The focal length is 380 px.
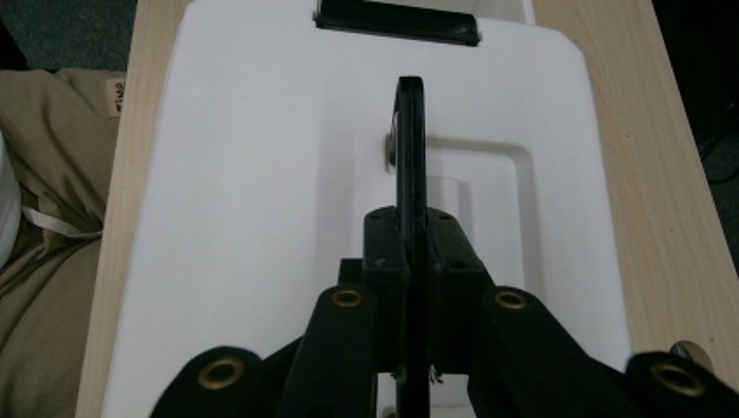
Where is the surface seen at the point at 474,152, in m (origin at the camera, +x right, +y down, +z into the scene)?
(0.041, -0.022, 0.147)

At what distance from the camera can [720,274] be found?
390 mm

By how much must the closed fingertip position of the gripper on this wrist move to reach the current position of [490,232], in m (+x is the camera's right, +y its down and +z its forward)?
(0.035, 0.002, 0.024)

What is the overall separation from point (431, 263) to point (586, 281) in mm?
78

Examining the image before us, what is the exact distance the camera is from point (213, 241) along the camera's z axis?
110 millimetres

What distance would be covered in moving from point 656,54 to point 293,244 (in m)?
0.552

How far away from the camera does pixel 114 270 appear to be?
30.1 cm

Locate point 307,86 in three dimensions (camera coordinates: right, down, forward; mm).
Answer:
(-22, -44, 137)

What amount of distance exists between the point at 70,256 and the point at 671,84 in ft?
2.349

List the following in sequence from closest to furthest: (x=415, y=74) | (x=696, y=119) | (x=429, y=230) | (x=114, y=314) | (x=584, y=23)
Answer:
(x=429, y=230), (x=415, y=74), (x=114, y=314), (x=584, y=23), (x=696, y=119)

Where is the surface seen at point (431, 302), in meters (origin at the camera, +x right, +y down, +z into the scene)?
(0.013, 0.020, 0.079)

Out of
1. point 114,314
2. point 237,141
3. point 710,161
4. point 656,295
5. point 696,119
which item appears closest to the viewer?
point 237,141

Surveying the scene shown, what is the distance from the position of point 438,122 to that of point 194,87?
0.087 metres

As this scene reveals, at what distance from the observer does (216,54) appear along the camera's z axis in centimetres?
13.4

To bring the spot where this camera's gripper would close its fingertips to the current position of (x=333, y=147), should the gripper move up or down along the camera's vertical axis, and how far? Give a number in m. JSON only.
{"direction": "up", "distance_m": 0.028}

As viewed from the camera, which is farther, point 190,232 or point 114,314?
point 114,314

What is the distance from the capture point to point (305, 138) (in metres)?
0.129

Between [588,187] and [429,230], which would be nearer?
[429,230]

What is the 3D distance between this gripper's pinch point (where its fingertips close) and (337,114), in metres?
0.050

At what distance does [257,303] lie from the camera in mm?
104

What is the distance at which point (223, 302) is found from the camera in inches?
4.05

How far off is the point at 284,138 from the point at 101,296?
264 millimetres

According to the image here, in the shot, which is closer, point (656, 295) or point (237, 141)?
point (237, 141)

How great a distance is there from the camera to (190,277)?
10.4 cm

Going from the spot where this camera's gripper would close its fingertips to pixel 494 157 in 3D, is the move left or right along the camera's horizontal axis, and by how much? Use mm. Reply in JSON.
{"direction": "right", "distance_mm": 40}

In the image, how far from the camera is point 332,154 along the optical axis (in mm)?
129

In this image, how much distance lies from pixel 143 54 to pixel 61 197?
0.600 ft
